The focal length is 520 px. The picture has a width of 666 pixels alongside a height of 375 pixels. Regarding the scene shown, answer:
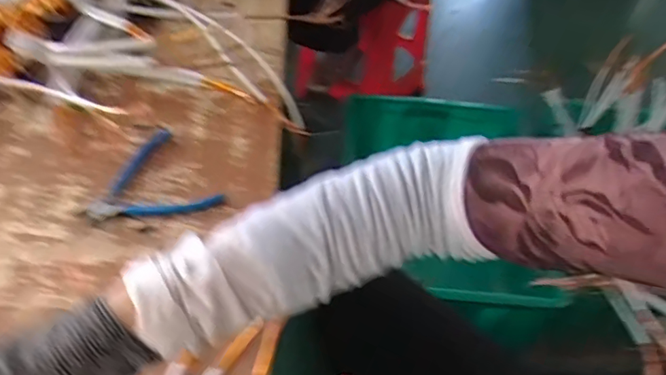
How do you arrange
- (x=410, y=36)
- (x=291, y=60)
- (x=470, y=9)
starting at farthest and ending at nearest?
(x=470, y=9)
(x=410, y=36)
(x=291, y=60)

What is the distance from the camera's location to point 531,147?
0.32 m

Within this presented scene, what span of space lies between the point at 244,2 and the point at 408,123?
0.60 metres

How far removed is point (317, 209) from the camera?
0.33 meters

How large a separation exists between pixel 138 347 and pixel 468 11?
2.24 m

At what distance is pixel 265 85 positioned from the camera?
69.2 centimetres

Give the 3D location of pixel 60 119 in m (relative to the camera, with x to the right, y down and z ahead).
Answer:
(-0.327, -0.082, 0.630)

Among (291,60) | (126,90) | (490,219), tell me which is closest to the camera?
(490,219)

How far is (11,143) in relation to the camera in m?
0.61

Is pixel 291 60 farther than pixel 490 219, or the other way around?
pixel 291 60

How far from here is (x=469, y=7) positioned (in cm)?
221.8

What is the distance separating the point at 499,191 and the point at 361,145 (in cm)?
107.7

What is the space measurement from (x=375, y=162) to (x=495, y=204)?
3.42 inches

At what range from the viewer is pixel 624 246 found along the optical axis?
0.27m

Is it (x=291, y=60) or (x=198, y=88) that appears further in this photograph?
(x=291, y=60)

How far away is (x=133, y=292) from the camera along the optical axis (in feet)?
0.93

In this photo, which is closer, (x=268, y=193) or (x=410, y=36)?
(x=268, y=193)

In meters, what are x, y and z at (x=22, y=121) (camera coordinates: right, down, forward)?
(-0.372, -0.079, 0.629)

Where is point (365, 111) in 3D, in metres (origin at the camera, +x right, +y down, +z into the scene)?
(0.077, -0.183, 1.253)

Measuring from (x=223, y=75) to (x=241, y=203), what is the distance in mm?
220

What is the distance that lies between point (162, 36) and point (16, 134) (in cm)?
23.2

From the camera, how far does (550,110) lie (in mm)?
1306

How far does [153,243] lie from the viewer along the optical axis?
0.53 metres
